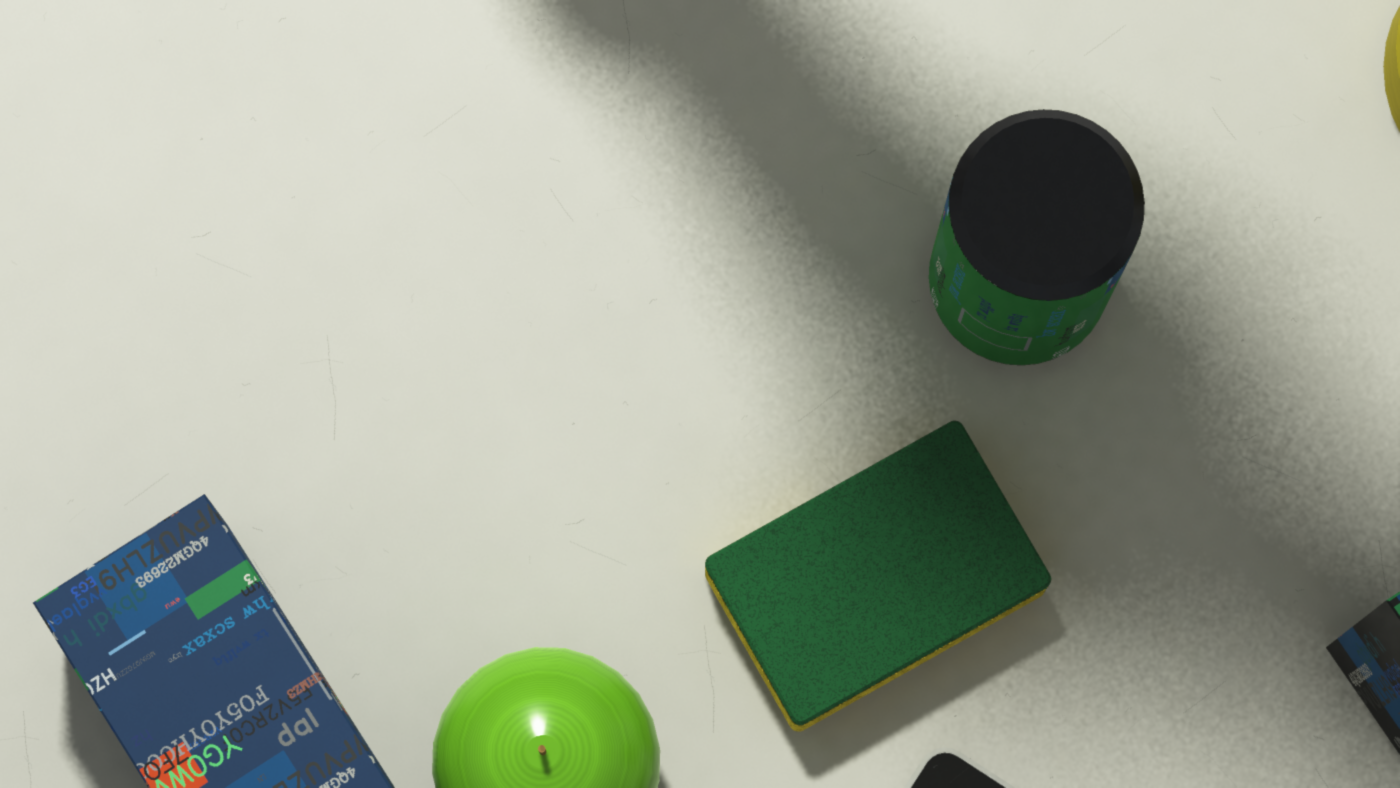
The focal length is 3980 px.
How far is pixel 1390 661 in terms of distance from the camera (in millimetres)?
1351

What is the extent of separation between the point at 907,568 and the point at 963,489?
3.5cm

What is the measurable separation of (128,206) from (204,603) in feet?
0.578

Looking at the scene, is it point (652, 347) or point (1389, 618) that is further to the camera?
point (652, 347)

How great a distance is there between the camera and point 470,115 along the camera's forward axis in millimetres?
1466

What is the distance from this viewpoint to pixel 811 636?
4.598 ft

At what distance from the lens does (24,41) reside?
4.824 ft

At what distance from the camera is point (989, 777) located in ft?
4.635

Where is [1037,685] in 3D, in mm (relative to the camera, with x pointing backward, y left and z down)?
(-1427, -121, 105)

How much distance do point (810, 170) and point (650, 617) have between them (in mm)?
175

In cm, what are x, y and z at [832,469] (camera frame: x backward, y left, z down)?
(-144.2, -4.8, 2.7)

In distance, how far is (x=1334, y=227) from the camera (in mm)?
1459

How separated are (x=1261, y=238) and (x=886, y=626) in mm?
205

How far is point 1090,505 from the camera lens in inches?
56.67

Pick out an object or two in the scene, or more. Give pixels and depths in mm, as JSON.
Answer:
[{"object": "sponge", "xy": [876, 575], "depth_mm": 1406}]

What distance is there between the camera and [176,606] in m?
1.360

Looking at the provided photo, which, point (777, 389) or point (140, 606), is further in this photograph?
point (777, 389)
